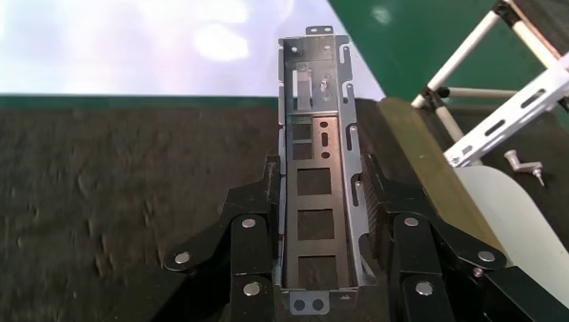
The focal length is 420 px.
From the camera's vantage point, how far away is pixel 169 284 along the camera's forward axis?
0.097 meters

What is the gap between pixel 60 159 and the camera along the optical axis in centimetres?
21.9

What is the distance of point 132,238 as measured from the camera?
0.213m

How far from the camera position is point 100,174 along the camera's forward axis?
22.3 cm

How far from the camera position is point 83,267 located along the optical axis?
0.196m

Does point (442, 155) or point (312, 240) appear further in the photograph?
point (442, 155)

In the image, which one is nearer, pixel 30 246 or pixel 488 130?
pixel 30 246

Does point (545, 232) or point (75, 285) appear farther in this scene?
point (545, 232)

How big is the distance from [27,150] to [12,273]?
0.065m

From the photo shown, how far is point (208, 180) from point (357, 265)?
130 millimetres

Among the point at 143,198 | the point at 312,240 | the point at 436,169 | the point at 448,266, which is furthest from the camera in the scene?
the point at 436,169

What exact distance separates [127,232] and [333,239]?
116 millimetres

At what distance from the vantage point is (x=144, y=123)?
25.1 centimetres

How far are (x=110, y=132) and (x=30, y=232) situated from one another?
0.069m

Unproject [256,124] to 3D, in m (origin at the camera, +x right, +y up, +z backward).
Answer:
(-0.019, 0.025, -0.288)

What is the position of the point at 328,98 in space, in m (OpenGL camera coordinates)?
(0.020, 0.028, -0.187)

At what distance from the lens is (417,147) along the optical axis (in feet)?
1.100

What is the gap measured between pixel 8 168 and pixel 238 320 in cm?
17.6

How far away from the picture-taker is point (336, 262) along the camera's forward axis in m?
0.147

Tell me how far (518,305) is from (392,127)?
259 mm

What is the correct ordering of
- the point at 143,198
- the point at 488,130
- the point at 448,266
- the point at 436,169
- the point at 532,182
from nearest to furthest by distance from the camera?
the point at 448,266 < the point at 143,198 < the point at 436,169 < the point at 488,130 < the point at 532,182

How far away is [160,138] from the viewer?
9.88 inches

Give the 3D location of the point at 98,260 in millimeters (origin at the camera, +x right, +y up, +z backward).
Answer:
(-89, -48, -200)
